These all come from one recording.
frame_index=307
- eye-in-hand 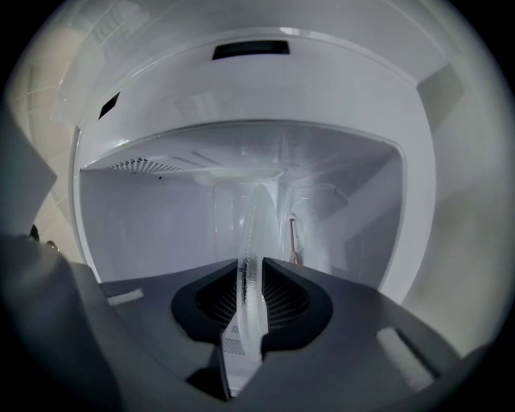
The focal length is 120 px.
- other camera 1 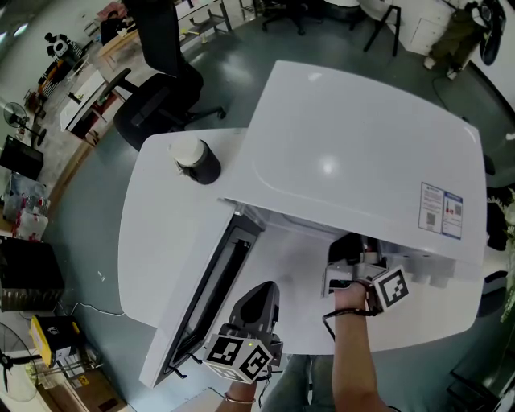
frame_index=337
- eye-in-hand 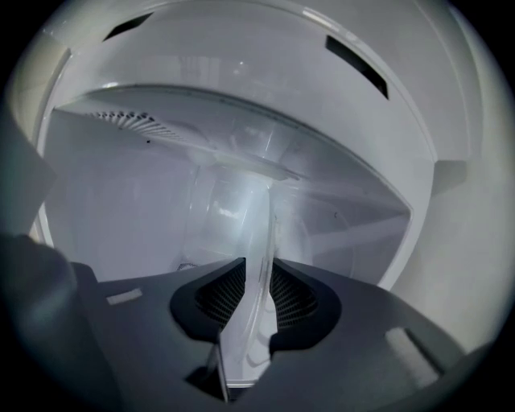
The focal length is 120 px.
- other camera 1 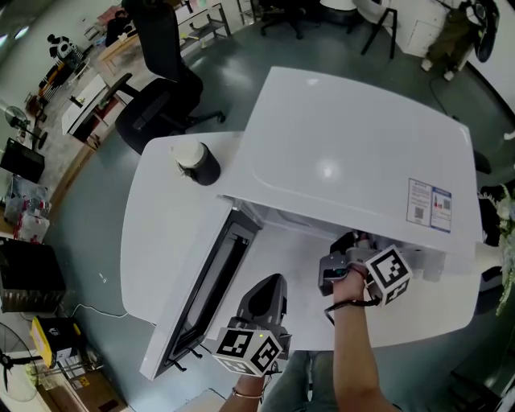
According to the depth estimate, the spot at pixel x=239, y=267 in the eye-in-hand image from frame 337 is 4 in from the camera.
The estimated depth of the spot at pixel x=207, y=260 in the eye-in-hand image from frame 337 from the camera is 12 in.
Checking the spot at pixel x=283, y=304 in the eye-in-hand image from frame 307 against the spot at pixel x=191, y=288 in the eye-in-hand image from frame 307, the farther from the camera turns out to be the spot at pixel x=283, y=304 in the eye-in-hand image from frame 307.
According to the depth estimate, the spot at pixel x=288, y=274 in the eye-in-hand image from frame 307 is 3 in from the camera.
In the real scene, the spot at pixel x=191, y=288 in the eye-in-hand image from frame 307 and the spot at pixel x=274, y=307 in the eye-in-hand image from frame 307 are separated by 3 in, point to point.
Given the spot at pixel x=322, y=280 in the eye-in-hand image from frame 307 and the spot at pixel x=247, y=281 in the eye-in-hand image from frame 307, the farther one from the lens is the spot at pixel x=247, y=281 in the eye-in-hand image from frame 307.
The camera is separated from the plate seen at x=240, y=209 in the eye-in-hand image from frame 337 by 12 in.
